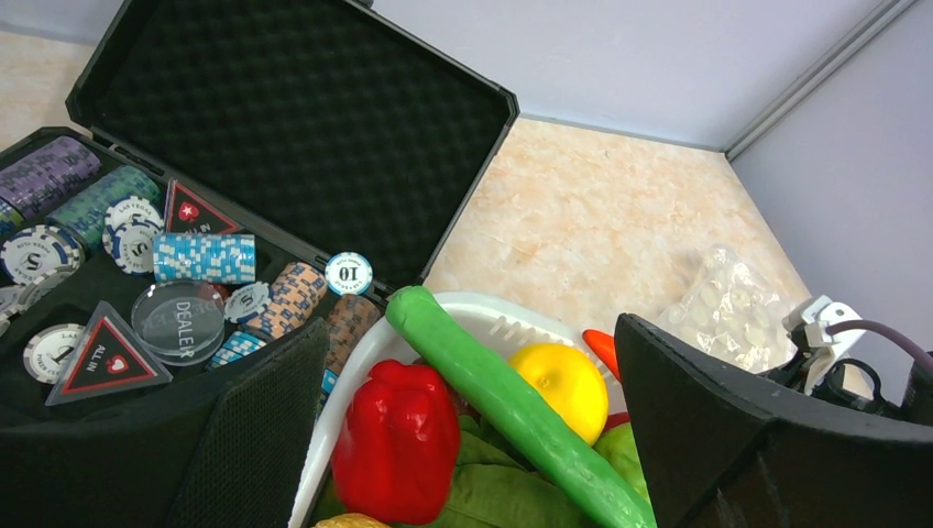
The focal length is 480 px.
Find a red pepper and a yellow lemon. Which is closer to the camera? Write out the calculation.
Red pepper: pixel (396, 448), depth ≈ 24.6 cm
Yellow lemon: pixel (552, 365), depth ≈ 30.1 cm
Compare the depths: 24.6 < 30.1
Answer: red pepper
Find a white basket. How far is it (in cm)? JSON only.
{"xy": [500, 323], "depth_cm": 33.7}
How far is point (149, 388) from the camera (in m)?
0.317
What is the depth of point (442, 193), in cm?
42.9
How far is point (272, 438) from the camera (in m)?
0.106
